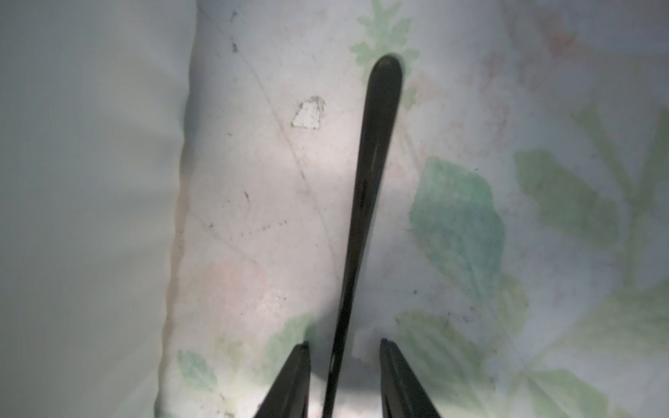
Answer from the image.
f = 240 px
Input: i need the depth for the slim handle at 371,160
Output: 8.5 cm
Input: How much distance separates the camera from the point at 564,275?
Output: 8.5 cm
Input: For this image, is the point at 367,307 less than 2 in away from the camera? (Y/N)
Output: N
